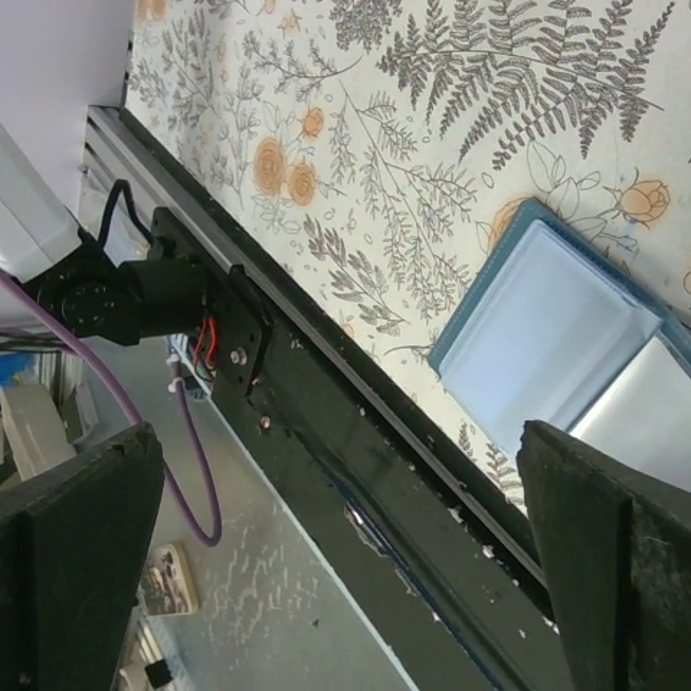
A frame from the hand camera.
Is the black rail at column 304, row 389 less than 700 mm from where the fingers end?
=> yes
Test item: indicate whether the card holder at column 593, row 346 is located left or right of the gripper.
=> right
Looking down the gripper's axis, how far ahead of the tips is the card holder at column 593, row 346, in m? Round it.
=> 0.08 m
